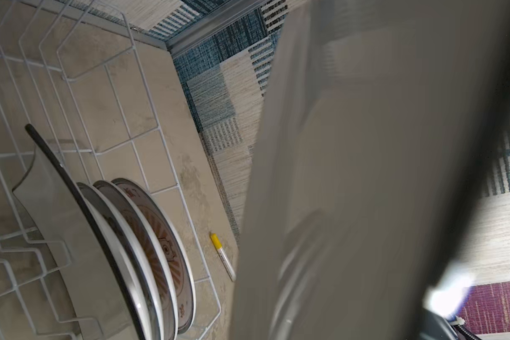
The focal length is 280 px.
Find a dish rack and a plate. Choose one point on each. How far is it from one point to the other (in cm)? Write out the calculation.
Dish rack: pixel (80, 0), depth ≈ 49.6 cm
Plate: pixel (167, 236), depth ≈ 29.5 cm
Offset in the image plane ≈ 42.7 cm
Depth offset = 49.6 - 29.5 = 20.1 cm
Total distance = √(offset in the image plane² + depth offset²) = √(42.7² + 20.1²) = 47.2 cm
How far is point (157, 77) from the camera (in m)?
0.644
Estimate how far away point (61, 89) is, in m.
0.416
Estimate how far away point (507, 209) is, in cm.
61.8
